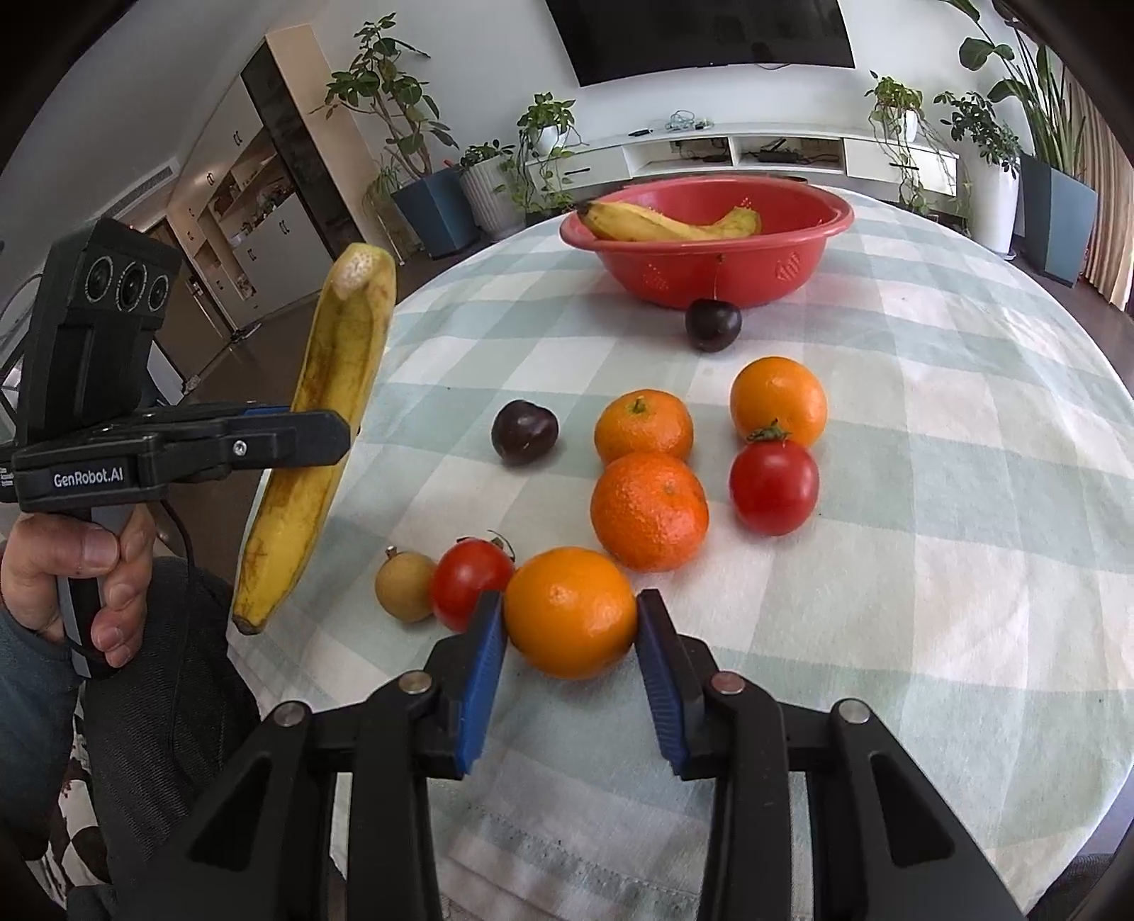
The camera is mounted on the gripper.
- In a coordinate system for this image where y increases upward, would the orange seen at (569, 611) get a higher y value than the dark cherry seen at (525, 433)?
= no
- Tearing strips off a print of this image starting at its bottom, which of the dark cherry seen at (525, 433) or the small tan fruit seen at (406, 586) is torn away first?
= the small tan fruit
